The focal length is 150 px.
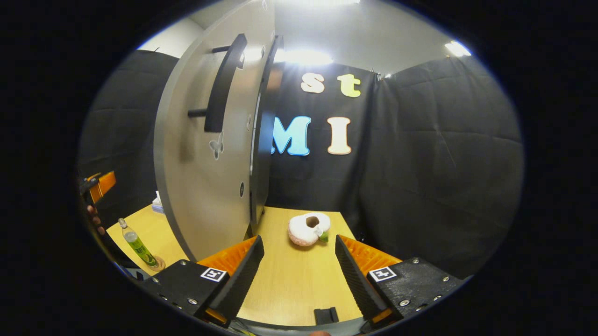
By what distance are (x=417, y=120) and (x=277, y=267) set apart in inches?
40.03

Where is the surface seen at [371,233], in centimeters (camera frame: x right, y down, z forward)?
(45.8, 45.0, 80.1)

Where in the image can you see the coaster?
(158, 264)

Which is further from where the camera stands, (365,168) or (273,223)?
(365,168)

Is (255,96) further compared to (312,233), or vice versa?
(312,233)

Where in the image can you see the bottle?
(137,244)

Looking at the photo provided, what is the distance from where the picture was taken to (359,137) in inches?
35.46

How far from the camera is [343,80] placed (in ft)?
2.97

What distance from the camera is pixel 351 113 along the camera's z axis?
2.965ft

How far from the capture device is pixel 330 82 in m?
0.90

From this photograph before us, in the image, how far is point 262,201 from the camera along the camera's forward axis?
1.973 ft

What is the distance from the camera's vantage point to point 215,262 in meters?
0.08

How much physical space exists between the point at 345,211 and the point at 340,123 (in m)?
0.66

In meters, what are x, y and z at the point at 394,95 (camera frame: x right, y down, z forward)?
(0.625, -0.567, 0.721)

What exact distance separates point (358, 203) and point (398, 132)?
1.892 ft

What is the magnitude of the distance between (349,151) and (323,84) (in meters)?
0.59

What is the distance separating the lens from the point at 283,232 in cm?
60.3

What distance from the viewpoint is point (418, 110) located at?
0.57m

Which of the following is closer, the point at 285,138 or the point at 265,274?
the point at 265,274
